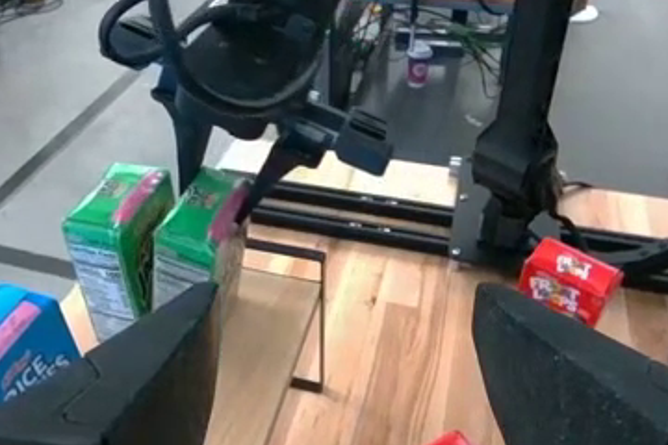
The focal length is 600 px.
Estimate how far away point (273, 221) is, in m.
0.776
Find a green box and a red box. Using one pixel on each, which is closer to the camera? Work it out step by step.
Green box: pixel (108, 227), depth ~ 36.7 cm
Red box: pixel (570, 282), depth ~ 53.0 cm
Compare the depths: 36.7 < 53.0
Answer: green box
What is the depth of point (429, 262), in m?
0.722
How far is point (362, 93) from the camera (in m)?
2.633
